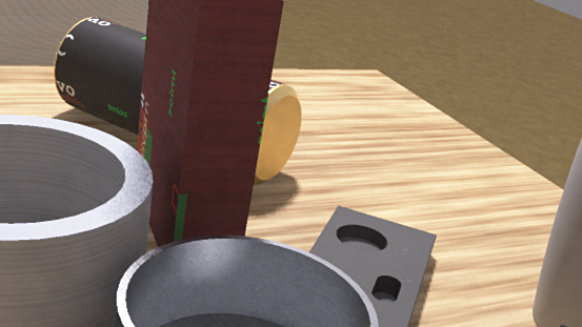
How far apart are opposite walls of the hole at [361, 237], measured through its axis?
0.9in

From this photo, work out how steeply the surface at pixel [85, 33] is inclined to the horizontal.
32°

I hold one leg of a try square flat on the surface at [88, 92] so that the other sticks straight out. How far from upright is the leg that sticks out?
82°

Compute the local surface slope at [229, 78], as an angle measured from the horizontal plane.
90°

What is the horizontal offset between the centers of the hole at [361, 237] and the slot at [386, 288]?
1.5in

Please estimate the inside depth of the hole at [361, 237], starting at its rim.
0.3in

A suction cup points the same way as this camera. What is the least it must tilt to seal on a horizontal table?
66°

